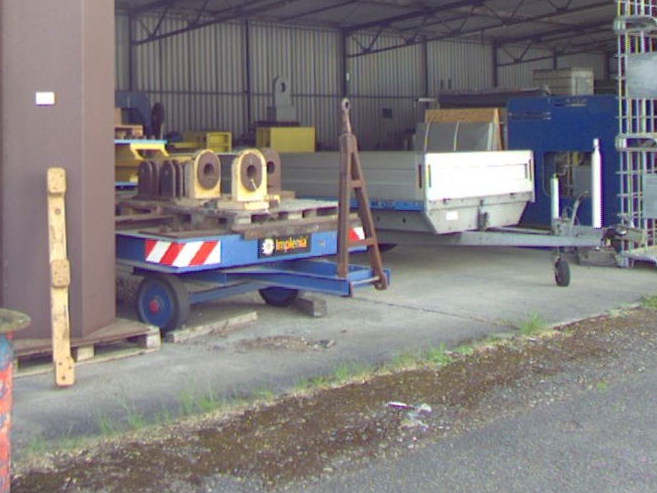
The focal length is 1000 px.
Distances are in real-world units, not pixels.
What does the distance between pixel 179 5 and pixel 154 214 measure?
14.9m

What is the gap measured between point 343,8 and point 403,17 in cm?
309

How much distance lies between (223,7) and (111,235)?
1834 cm

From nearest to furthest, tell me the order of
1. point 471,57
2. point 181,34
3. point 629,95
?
point 629,95 → point 181,34 → point 471,57

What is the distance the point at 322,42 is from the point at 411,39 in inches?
97.7

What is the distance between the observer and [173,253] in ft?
21.0

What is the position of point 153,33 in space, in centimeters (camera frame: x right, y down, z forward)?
(-383, -450, 2153)

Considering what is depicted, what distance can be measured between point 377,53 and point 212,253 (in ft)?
76.3

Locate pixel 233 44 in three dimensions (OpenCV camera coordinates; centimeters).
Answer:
(-234, -484, 2476)

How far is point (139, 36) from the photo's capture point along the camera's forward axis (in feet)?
73.8

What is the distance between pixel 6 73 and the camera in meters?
5.61

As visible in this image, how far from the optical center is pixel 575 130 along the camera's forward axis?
11710mm

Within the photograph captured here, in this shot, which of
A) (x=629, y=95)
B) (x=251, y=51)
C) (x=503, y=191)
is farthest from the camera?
(x=251, y=51)

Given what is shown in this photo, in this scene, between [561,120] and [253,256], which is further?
[561,120]

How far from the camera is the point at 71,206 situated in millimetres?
5801

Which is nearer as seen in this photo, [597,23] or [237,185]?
[237,185]

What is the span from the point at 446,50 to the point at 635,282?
22853 millimetres

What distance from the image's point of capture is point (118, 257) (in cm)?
674

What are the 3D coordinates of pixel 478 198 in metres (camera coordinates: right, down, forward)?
(1.39, -0.46, 9.91)

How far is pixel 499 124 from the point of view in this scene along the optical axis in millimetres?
13911

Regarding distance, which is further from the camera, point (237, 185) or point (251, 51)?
point (251, 51)

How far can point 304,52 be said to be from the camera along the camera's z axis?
26.7 m

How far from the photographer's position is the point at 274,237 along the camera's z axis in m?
6.95
